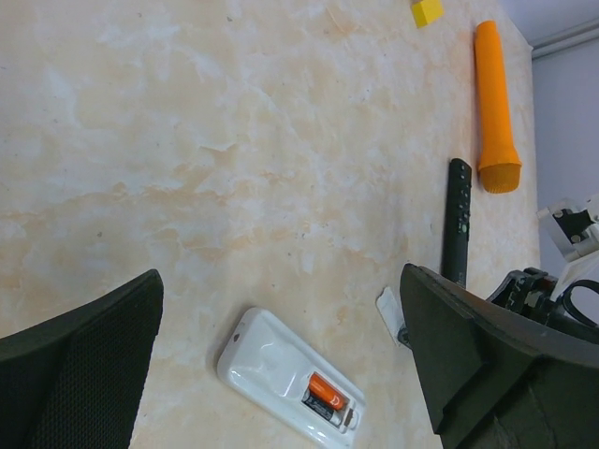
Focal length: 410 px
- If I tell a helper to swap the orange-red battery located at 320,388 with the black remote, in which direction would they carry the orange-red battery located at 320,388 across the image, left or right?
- right
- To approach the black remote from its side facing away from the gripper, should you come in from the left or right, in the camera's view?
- right
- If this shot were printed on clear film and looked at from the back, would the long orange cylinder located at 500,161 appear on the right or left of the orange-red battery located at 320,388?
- left
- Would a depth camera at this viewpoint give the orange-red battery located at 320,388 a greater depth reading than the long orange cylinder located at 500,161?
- no
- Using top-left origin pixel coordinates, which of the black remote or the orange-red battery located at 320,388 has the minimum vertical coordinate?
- the black remote
